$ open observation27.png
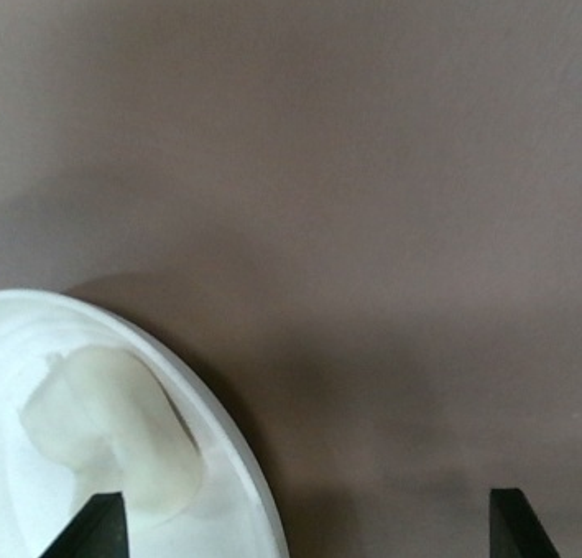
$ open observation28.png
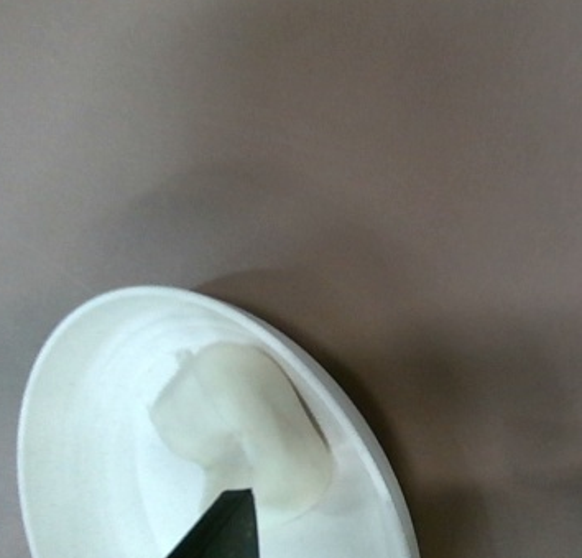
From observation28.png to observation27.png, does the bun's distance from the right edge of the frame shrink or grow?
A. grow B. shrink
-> A
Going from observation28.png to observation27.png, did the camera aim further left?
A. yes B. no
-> B
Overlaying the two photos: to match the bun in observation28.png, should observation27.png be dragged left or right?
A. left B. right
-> B
